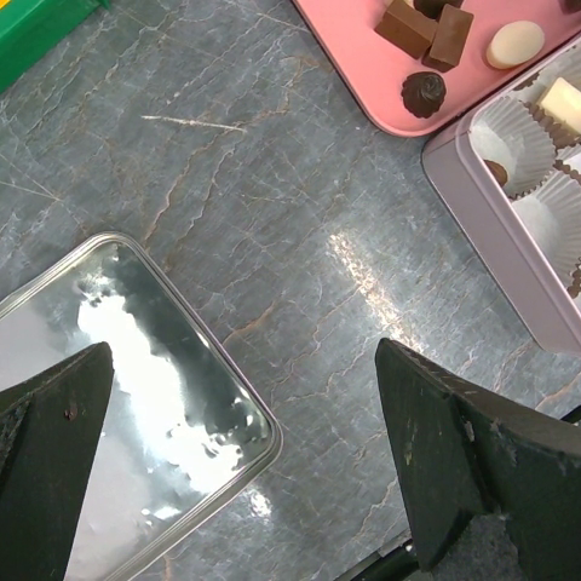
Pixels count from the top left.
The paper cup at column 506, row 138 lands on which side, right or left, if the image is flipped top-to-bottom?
right

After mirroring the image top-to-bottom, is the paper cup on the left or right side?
right

